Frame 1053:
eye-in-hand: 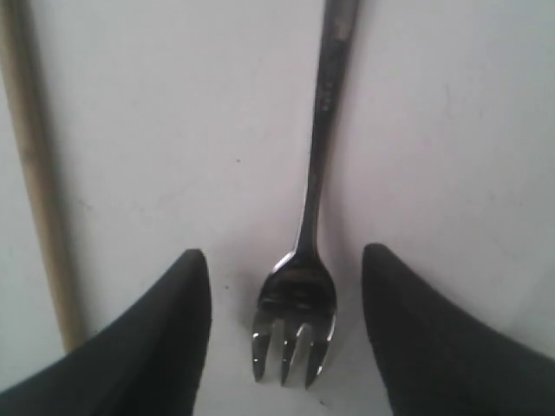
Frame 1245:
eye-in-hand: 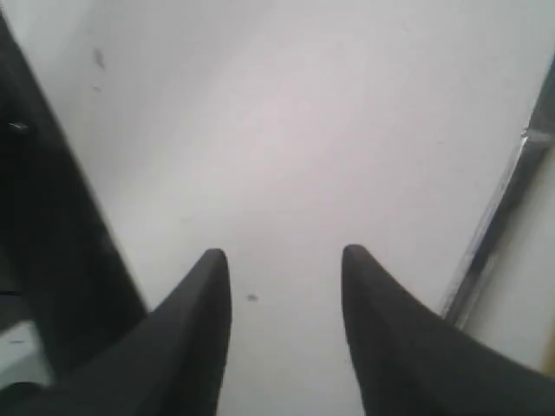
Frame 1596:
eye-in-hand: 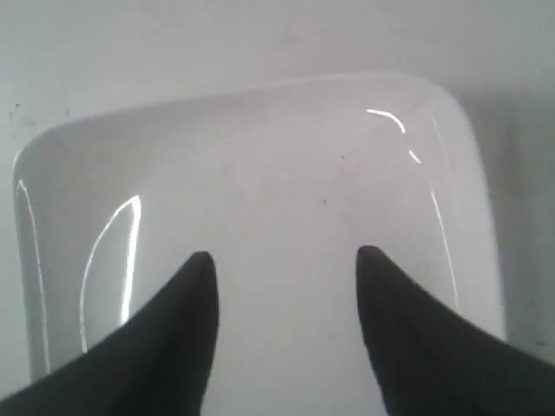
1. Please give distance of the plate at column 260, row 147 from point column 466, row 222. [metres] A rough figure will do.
0.11 m.
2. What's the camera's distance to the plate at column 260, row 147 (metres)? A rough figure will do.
0.23 m.
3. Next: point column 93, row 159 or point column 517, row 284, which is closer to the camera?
Point column 517, row 284.
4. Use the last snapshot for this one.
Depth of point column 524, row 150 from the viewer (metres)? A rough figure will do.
0.20 m.
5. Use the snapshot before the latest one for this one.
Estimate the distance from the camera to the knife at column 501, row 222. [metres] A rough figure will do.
0.18 m.
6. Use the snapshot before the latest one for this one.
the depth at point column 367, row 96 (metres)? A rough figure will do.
0.21 m.
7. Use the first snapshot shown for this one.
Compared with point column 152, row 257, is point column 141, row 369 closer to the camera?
Yes.
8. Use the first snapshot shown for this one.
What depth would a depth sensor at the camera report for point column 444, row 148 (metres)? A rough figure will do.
0.13 m.
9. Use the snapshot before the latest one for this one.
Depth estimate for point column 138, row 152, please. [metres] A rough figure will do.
0.30 m.
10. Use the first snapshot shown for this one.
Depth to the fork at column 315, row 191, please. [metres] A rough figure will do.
0.13 m.
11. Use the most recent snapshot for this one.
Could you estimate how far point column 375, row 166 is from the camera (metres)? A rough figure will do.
0.21 m.
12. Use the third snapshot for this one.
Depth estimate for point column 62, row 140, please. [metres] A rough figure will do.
0.25 m.
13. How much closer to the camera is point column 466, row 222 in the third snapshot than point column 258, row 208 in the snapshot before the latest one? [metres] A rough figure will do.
0.04 m.
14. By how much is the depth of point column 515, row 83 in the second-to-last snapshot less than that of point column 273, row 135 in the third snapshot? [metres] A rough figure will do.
0.05 m.
